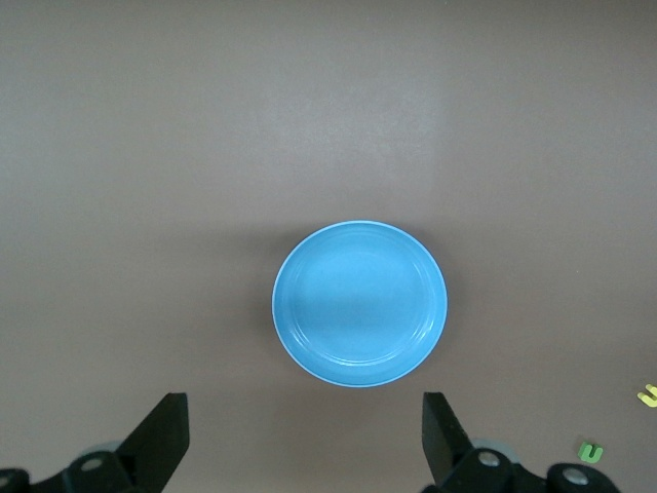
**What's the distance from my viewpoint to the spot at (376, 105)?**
~17.1 in.

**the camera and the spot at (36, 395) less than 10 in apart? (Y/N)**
N.

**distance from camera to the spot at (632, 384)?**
~19.4 in.

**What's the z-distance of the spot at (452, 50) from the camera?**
~16.7 in.

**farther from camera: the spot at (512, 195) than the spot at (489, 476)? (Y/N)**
Y.

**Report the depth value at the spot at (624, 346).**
~19.0 in.

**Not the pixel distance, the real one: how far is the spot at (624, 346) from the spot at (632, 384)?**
~2.1 in.

